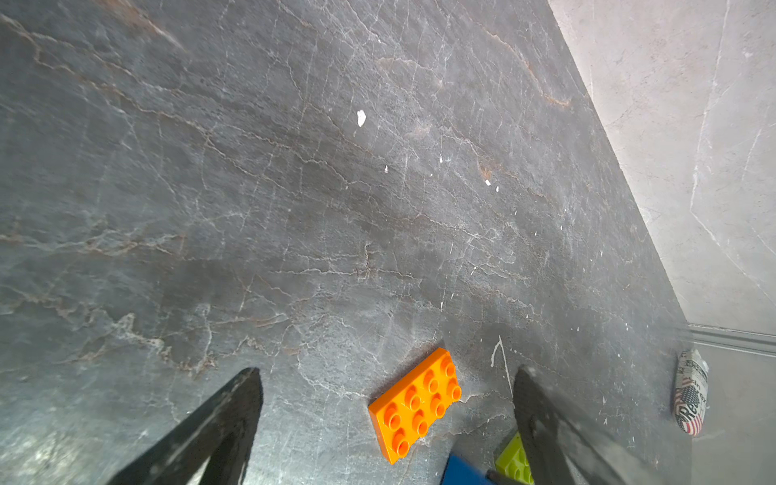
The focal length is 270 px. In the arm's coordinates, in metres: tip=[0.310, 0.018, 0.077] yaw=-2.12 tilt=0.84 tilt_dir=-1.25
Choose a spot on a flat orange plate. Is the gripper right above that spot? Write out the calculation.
Flat orange plate: pixel (415, 405)
Spot straight below the gripper: (319, 346)
Error right in the picture: about 0.058 m
Error up in the picture: about -0.038 m
Picture right, in the arm's axes = (cos(yaw), sin(yaw)) = (cos(-2.12), sin(-2.12)) = (-0.522, -0.853)
Picture up, in the arm's axes = (-sin(yaw), cos(yaw)) = (0.853, -0.522)
Move = error right * picture right + error up * picture up = 0.058 * (-0.522, -0.853) + (-0.038) * (0.853, -0.522) = (-0.063, -0.030) m
Target = tip + move = (0.310, 0.018) + (-0.063, -0.030) = (0.247, -0.012) m
Length of the move = sqrt((-0.063)^2 + (-0.030)^2) = 0.070 m
Lined up (within 0.02 m)? 0.070 >= 0.02, so no
